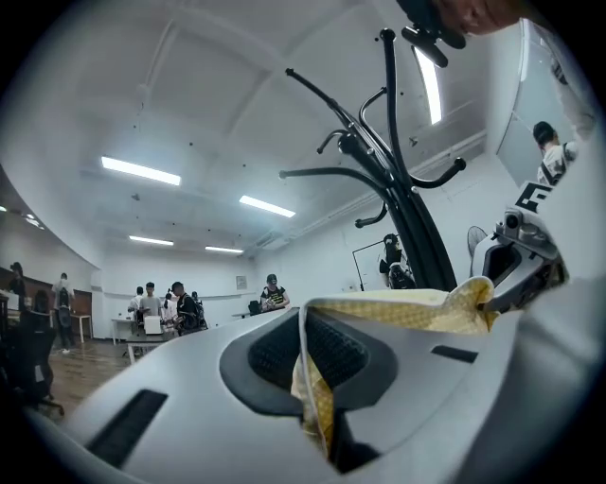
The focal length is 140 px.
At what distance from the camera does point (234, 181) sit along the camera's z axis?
2.818 metres

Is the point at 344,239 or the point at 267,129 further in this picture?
the point at 344,239

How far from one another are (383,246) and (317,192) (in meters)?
2.299

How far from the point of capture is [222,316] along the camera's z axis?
442.4cm

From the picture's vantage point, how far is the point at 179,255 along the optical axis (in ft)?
12.825

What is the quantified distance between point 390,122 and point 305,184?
135.77 inches

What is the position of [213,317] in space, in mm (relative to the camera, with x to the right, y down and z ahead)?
(-3018, 2680, 4160)

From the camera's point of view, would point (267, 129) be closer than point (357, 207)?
Yes

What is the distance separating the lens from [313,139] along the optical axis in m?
2.386

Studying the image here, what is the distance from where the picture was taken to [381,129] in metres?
2.272

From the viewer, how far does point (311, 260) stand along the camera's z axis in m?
4.048

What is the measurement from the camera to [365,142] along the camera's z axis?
0.209m

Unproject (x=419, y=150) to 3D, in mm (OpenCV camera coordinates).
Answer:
(2501, -1883, 2196)

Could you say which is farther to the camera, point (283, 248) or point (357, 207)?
point (283, 248)

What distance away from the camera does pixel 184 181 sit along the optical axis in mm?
2375

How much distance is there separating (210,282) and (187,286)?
83.5 centimetres

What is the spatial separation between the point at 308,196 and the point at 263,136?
6.347 ft
